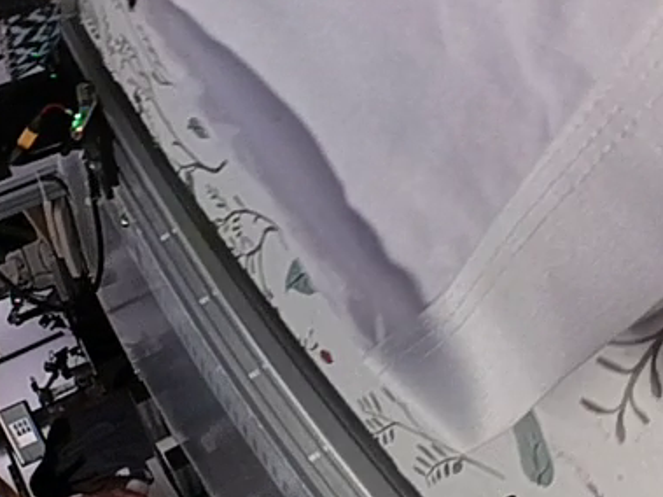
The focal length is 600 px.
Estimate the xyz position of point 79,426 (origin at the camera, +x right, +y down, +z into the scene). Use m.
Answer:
(-1.210, 0.838, 2.597)

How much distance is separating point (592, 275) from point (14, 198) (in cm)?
77.2

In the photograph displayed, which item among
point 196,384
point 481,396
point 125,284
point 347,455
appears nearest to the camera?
point 481,396

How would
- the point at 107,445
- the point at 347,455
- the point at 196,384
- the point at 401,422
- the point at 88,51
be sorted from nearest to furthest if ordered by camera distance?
the point at 401,422 < the point at 347,455 < the point at 88,51 < the point at 196,384 < the point at 107,445

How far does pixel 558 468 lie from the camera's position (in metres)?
0.128

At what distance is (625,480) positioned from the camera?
0.111 m

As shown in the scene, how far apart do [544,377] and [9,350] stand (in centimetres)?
427.7

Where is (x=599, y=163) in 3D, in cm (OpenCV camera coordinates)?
(4.3, -1.4, 8.9)

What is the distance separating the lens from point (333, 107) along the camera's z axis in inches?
5.05

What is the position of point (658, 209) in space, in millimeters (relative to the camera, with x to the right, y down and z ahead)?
(51, -6, 83)

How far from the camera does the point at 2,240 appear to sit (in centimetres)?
123.1

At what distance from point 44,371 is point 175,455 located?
134.50 inches

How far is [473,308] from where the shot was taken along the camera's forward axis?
0.392 feet

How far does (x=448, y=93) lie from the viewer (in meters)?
0.104

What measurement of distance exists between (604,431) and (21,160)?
0.450 metres

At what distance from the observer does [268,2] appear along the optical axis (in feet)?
0.437

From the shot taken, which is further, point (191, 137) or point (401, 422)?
point (191, 137)

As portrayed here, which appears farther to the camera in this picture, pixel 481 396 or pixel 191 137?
pixel 191 137

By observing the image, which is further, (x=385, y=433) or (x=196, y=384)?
(x=196, y=384)

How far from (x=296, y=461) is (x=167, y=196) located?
6.51 inches

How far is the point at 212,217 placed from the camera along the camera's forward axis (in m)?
0.266

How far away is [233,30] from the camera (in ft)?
0.497

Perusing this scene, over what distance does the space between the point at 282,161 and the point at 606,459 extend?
10.4cm
